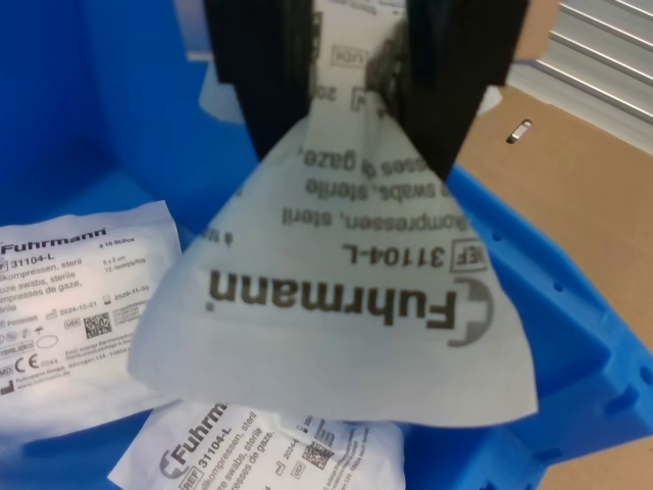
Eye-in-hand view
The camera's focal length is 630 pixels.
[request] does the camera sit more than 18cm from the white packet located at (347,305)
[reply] no
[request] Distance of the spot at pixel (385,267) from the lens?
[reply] about 9.6cm
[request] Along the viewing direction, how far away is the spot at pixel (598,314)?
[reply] about 16.3cm
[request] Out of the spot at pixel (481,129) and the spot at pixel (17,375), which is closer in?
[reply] the spot at pixel (17,375)
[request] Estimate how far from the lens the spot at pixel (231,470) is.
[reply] about 20.0cm
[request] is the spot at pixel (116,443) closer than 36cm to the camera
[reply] yes
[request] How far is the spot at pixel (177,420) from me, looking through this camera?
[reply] about 21.1cm
